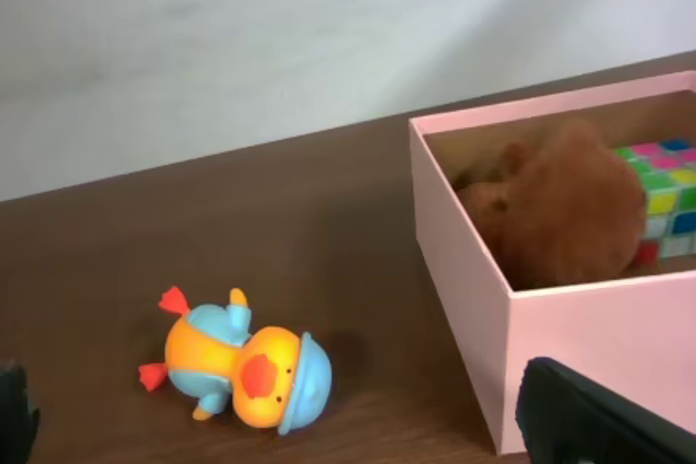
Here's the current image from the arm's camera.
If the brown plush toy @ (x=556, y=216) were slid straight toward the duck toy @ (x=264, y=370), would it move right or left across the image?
Left.
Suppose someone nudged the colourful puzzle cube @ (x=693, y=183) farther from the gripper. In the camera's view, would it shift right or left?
Right.
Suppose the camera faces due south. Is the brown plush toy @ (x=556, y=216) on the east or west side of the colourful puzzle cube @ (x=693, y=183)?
East.
